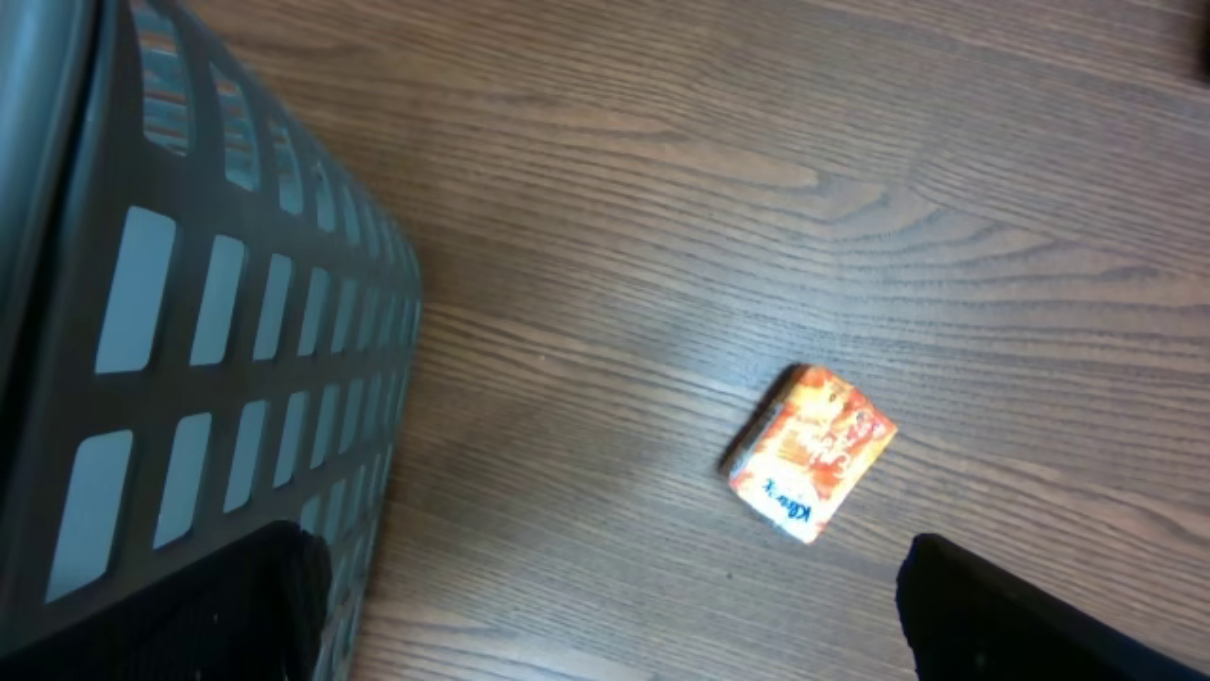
### In the picture, is moving to the orange pack from the centre a move towards or away from the right edge?
towards

### Does the orange pack fall inside the left half of the frame?
no

